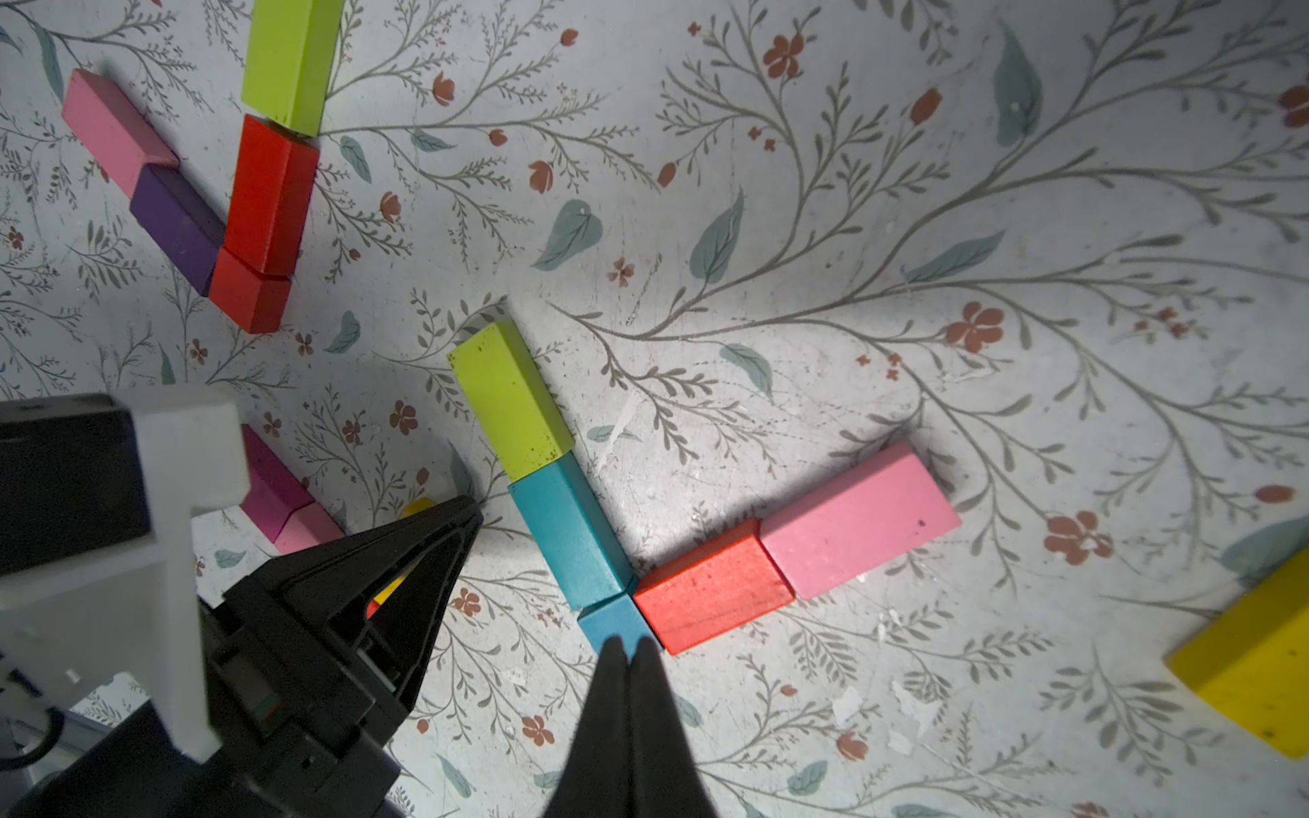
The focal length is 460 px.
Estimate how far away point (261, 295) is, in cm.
22.6
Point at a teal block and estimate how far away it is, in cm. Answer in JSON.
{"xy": [556, 501], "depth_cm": 19.6}
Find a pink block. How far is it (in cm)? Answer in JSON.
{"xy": [879, 509], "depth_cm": 15.9}
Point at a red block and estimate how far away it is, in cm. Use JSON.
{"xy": [720, 586], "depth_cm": 18.2}
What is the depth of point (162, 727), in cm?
12.2
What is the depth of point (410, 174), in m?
0.20
